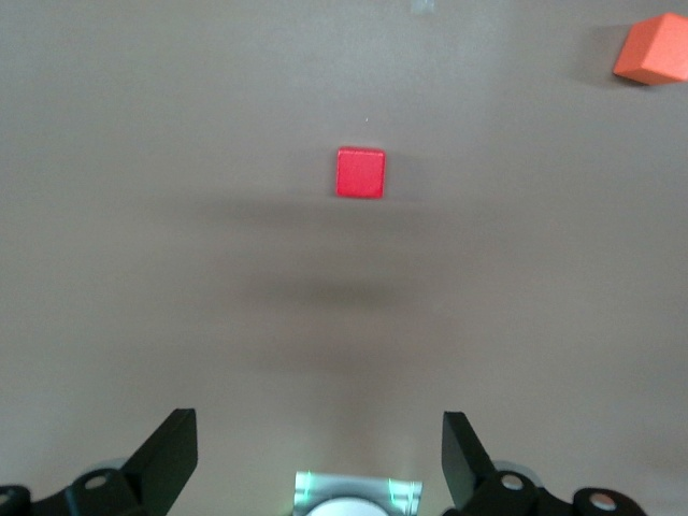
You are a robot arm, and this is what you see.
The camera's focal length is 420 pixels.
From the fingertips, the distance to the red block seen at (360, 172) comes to 309 mm.
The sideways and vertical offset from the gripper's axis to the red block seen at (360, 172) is 24 mm to the right and 131 mm up.
